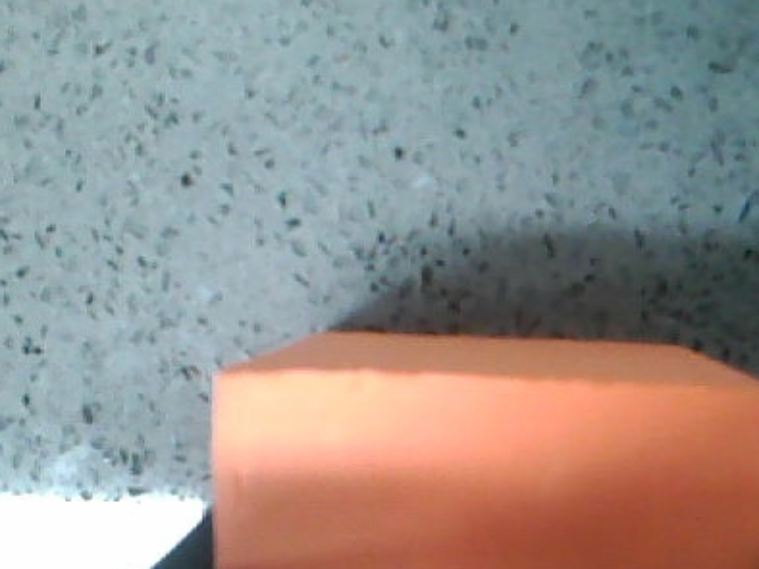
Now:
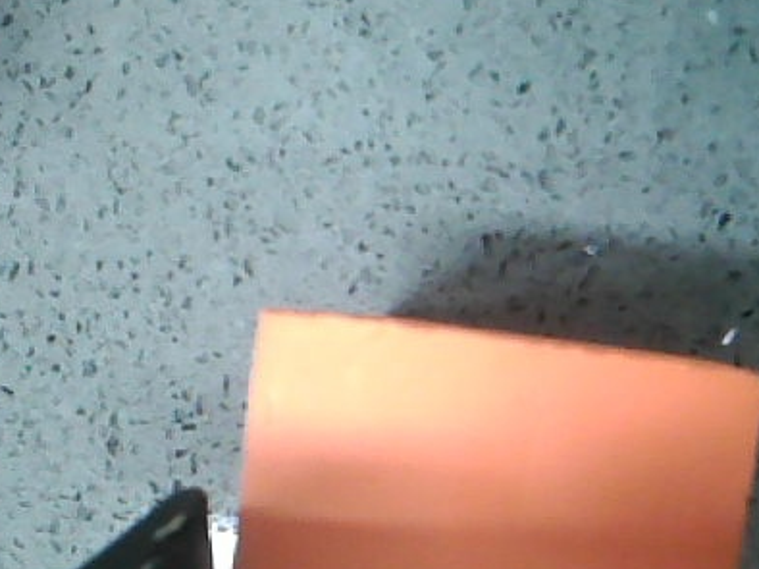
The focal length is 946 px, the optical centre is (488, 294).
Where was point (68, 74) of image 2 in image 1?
out of view
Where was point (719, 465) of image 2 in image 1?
moved
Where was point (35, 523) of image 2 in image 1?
out of view
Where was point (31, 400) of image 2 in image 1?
out of view
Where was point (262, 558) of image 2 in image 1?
moved
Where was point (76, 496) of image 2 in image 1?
out of view
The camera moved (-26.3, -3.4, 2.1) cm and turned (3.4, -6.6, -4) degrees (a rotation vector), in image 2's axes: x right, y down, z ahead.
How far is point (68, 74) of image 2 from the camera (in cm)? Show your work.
In image 1: out of view, so can't triangulate
Depth ≈ 18.1 cm
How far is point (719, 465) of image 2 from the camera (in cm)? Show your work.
In image 1: it moved, so can't triangulate
Depth ≈ 10.5 cm
